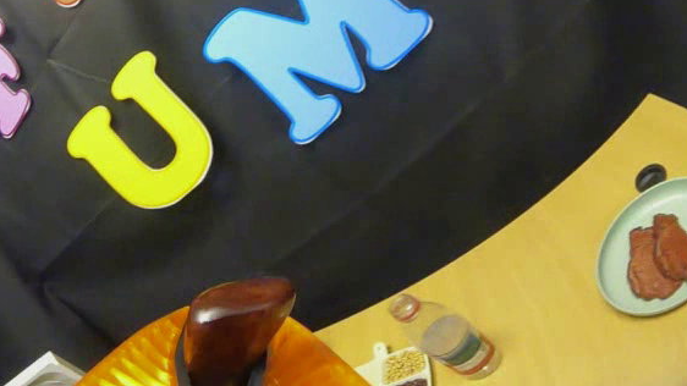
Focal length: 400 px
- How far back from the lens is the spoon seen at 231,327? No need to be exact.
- 0.09 m
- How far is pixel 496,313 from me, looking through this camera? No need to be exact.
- 0.53 m
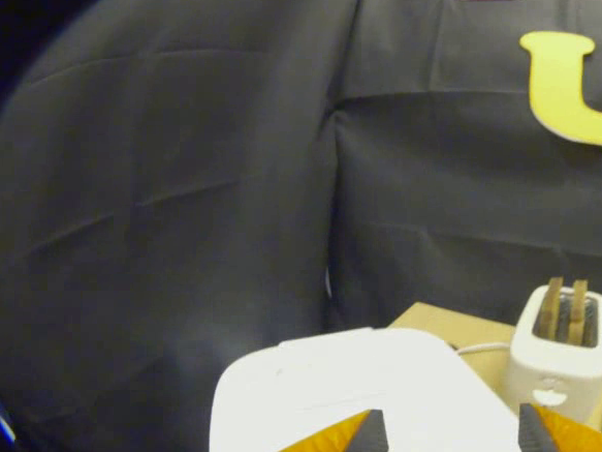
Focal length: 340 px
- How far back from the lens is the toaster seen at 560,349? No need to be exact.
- 0.28 m
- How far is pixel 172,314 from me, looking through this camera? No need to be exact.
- 0.81 m
